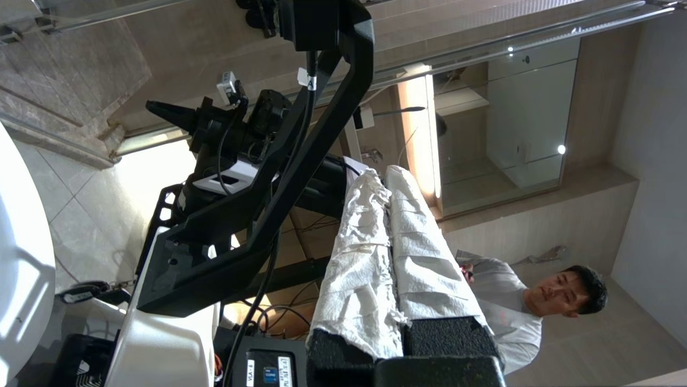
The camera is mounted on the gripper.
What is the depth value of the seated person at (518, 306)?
136.3 centimetres

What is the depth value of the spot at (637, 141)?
176.7 centimetres

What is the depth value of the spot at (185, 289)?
30.5 centimetres

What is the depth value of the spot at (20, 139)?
87.9 centimetres

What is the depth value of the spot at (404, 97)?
164.6 centimetres

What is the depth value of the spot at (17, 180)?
37.7 centimetres

